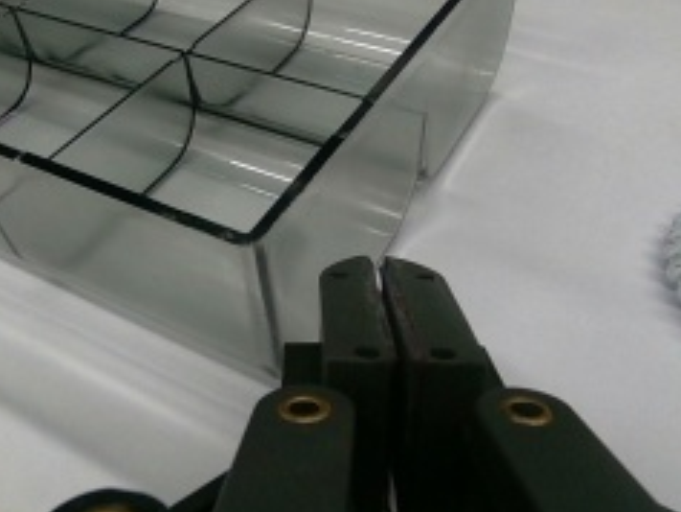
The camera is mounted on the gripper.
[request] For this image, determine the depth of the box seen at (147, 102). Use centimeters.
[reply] Somewhere near 14.3 cm.
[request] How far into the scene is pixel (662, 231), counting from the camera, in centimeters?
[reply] Close to 14.0 cm.
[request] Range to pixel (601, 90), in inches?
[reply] That's 7.1 in.
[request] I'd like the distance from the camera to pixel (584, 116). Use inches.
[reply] About 6.7 in.
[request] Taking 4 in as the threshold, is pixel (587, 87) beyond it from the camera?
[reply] yep
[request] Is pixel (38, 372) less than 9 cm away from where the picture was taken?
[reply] nope
